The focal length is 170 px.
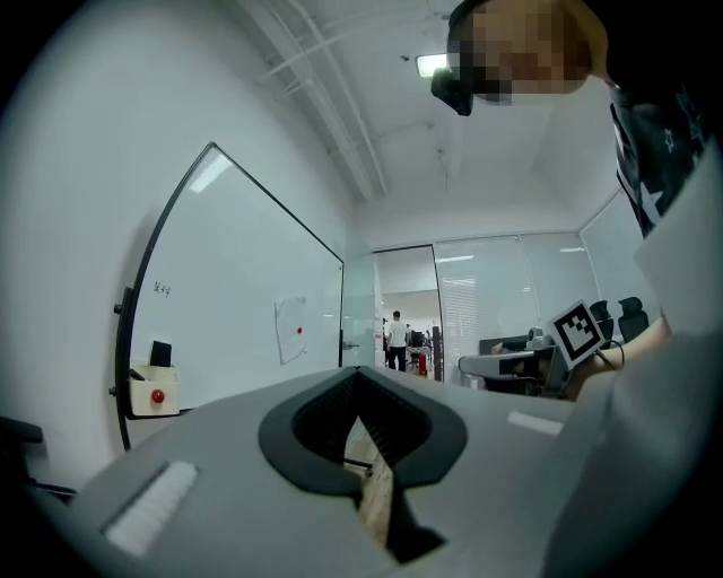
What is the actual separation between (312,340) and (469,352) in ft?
6.21

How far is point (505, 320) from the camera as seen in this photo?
1.72 metres

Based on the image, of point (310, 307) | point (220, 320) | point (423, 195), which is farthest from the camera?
point (423, 195)

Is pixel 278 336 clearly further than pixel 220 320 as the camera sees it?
Yes

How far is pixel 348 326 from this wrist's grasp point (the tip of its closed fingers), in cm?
133.8

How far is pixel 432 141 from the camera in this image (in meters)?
1.88

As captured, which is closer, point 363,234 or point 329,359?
point 329,359

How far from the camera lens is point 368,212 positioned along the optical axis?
9.166 feet

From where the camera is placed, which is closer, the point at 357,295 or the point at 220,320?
the point at 220,320

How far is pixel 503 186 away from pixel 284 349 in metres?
3.65

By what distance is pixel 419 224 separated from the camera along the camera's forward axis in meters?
2.45

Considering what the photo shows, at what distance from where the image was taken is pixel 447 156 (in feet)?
6.79

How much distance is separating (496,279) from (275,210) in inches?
97.53

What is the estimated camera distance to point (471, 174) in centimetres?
231.0

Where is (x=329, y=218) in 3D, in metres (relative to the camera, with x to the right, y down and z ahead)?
(-0.346, -0.813, 1.906)

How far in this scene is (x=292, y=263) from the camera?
81.2 centimetres

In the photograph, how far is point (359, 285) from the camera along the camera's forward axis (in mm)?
1810

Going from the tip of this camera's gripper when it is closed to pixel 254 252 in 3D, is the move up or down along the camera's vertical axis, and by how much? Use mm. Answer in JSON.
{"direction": "up", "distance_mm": 191}

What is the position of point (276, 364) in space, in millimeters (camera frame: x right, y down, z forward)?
(-351, 328, 649)

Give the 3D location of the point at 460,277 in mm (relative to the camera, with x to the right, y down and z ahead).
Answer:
(1325, -134, 2028)

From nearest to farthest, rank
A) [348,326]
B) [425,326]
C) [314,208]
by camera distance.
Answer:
1. [348,326]
2. [314,208]
3. [425,326]

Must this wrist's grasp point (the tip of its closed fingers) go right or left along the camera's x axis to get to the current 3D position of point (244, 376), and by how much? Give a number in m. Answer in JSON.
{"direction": "left", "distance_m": 0.412}

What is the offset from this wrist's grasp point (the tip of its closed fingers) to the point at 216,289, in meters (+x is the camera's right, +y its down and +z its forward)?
(-0.456, -0.046, 0.335)

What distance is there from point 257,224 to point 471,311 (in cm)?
229.4

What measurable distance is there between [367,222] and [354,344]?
80.58 inches

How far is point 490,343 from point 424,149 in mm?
2822

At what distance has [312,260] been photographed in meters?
0.99
